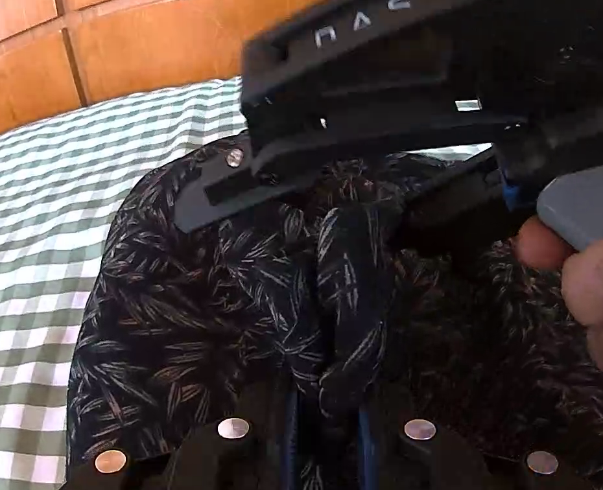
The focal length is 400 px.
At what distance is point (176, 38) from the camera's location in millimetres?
484

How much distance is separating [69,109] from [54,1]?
0.178 meters

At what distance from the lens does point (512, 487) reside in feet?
0.192

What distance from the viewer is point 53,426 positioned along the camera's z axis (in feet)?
0.532

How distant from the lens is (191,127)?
0.384m

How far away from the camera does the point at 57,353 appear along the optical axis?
198mm

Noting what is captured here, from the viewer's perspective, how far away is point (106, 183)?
1.072ft

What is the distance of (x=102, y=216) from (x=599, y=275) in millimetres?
314

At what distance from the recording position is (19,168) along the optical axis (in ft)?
1.249

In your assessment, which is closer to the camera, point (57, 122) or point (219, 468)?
point (219, 468)

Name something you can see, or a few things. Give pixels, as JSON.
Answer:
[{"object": "pants", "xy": [211, 303]}]

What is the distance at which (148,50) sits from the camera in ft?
1.602

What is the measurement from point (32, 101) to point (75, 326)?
0.495m

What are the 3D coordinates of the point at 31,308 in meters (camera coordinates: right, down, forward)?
(-0.184, 0.041, 0.225)

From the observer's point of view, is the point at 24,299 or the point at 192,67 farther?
the point at 192,67

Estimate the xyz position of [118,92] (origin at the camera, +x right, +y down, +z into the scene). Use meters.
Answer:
(-0.273, -0.226, 0.522)

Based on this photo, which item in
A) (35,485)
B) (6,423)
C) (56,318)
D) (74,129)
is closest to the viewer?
(35,485)

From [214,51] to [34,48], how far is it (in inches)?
11.28
